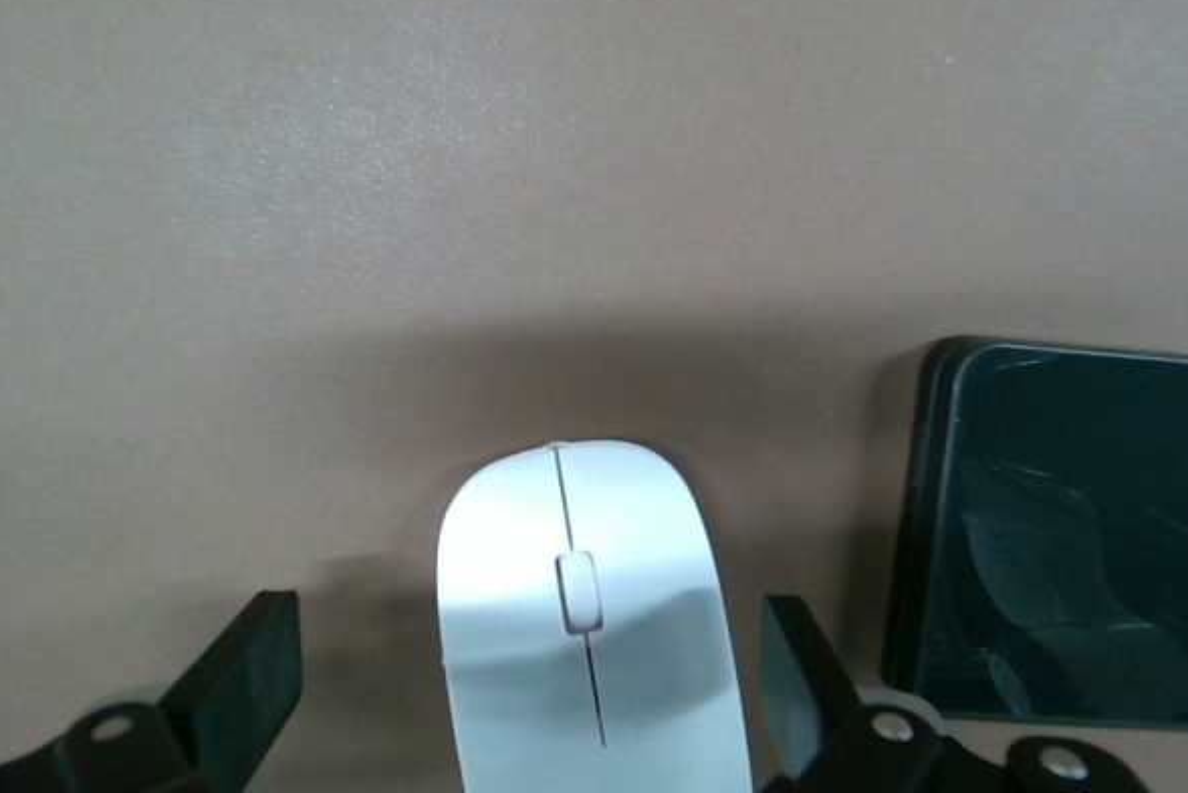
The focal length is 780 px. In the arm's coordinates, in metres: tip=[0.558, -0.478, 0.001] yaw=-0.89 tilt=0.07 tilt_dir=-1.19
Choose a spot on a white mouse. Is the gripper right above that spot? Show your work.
White mouse: at (585, 634)
Where the gripper would land: (532, 613)
Gap right in the image ≈ 0.011 m
Gap up in the image ≈ 0.000 m
Image right, in the arm's axes = (cos(yaw), sin(yaw)) = (cos(-0.89), sin(-0.89)) = (0.629, -0.777)
Image up, in the arm's axes = (-sin(yaw), cos(yaw)) = (0.777, 0.629)
Move = gap right * image right + gap up * image up = 0.011 * (0.629, -0.777) + 0.000 * (0.777, 0.629) = (0.007, -0.009) m
New position = tip + move = (0.558, -0.478) + (0.007, -0.009) = (0.565, -0.487) m
Length of the move = sqrt(0.007^2 + (-0.009)^2) = 0.011 m
Lined up (within 0.02 m)? 0.011 < 0.02, so yes
